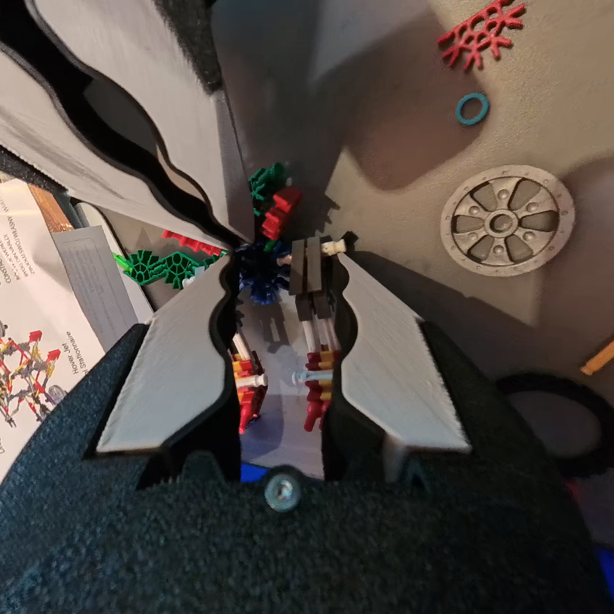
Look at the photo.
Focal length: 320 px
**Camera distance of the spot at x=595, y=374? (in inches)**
4.8 inches

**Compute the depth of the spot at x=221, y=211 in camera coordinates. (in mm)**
112 millimeters

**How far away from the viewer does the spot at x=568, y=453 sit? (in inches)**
5.4 inches

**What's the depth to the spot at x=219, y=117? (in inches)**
3.4 inches

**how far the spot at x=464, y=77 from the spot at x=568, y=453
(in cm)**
14.9 centimeters

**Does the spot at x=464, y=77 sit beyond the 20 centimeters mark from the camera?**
No

